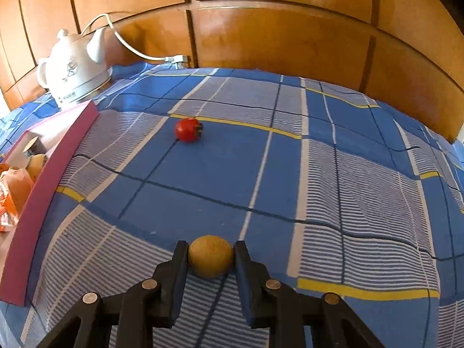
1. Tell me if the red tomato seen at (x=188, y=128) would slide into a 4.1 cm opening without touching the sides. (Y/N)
Y
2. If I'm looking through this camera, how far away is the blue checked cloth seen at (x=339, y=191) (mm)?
150 mm
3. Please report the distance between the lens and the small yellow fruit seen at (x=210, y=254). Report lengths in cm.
10.6 cm
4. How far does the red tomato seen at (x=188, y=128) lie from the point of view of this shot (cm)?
19.3 cm
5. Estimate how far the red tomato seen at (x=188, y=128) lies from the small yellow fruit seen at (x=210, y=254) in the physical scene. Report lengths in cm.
13.4 cm
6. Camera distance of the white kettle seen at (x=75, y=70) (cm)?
27.8 cm
